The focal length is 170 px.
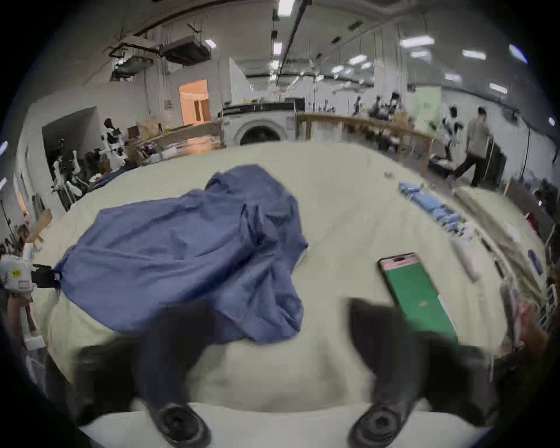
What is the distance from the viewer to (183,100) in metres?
4.199

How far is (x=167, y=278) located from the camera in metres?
0.187

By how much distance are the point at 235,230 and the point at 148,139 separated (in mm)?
1686

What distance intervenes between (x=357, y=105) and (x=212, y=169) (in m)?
6.438

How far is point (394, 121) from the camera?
1519mm

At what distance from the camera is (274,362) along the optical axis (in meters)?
0.121

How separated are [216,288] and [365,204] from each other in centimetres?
32.3

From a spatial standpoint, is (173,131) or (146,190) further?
(173,131)

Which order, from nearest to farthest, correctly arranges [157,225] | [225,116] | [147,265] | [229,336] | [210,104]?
[229,336]
[147,265]
[157,225]
[225,116]
[210,104]

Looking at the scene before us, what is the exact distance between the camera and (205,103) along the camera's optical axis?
4489mm

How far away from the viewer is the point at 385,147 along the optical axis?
10.042ft

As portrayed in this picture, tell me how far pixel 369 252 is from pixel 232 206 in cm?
24.7

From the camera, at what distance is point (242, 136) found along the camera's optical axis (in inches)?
47.95

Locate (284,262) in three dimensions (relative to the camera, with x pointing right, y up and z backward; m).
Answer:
(0.005, -0.046, -0.195)

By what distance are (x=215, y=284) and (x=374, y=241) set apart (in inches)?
9.54

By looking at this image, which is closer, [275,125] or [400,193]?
[400,193]

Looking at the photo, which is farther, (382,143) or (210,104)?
(210,104)

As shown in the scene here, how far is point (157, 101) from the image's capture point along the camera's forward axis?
342.4cm

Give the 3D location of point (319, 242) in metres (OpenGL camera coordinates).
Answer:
(0.060, -0.028, -0.245)

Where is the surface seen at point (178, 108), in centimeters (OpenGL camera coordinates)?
(-365.1, 416.0, -423.8)

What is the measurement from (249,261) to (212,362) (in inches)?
4.89

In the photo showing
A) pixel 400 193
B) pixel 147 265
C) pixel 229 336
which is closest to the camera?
pixel 229 336

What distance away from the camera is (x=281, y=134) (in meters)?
1.223
